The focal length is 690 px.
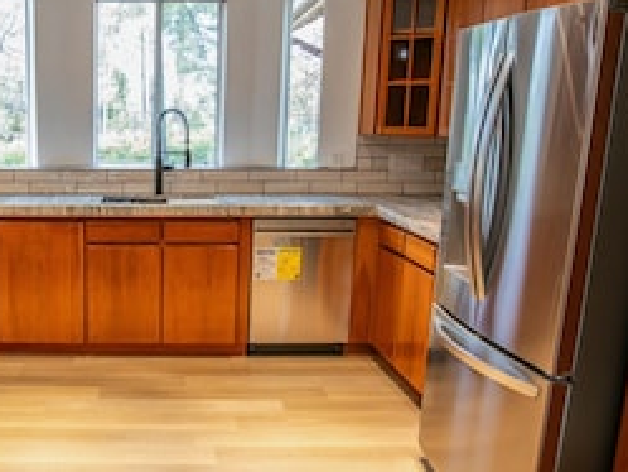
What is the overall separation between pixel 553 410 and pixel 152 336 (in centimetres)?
241

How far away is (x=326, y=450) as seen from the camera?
3118 mm

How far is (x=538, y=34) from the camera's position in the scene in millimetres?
2357

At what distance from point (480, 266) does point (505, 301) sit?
0.52ft

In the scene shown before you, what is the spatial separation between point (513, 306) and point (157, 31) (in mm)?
3108

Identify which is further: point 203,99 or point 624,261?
point 203,99

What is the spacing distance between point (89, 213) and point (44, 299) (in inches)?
23.4

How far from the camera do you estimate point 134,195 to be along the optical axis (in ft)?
14.6

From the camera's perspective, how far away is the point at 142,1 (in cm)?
449

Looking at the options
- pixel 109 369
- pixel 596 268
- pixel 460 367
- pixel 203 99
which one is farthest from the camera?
pixel 203 99

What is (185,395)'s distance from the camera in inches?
140

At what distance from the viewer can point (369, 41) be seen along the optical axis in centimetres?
454

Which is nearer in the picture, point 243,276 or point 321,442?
point 321,442

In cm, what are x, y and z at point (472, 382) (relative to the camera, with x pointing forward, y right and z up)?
(265, 52, -52)

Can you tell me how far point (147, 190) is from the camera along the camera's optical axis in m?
4.50

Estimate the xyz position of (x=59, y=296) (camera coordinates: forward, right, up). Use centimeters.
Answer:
(388, -152, -36)

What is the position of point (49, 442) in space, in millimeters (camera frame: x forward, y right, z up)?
(2854, -1177, -929)

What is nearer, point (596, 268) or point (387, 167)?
point (596, 268)

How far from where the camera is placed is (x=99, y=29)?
443cm

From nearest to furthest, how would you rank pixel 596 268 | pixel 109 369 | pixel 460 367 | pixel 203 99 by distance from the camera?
pixel 596 268 < pixel 460 367 < pixel 109 369 < pixel 203 99

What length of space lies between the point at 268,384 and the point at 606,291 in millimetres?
2000

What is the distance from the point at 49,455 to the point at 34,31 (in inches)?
112

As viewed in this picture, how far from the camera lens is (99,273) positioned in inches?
154
